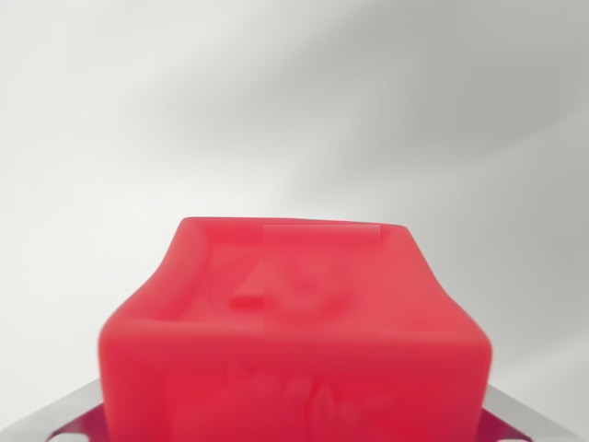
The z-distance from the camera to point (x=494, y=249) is 25.1 cm.
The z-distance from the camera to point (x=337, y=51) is 22.1 cm.
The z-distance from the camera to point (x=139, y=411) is 7.0 cm.
